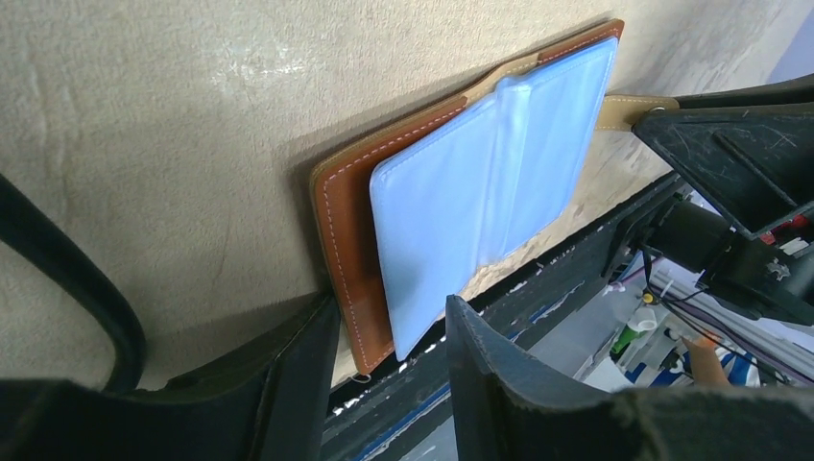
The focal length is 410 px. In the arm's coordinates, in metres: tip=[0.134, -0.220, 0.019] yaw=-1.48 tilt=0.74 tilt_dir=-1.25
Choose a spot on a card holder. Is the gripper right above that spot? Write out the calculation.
Card holder: pixel (470, 191)
Going straight down, the gripper lands at: (391, 301)
Offset right in the picture: about 0.040 m
Offset up in the picture: about 0.030 m
Picture right, in the arm's axes = (cos(yaw), sin(yaw)) = (cos(-1.48), sin(-1.48)) = (0.091, -0.996)
Picture up, in the arm's axes = (-sin(yaw), cos(yaw)) = (0.996, 0.091)
Move = offset right * picture right + offset up * picture up = 0.040 * (0.091, -0.996) + 0.030 * (0.996, 0.091) = (0.034, -0.037) m
Target = tip + move = (0.134, -0.220) + (0.034, -0.037) = (0.168, -0.257) m
Length of the move = sqrt(0.034^2 + (-0.037)^2) = 0.050 m
Lined up (within 0.02 m)? 0.050 >= 0.02, so no
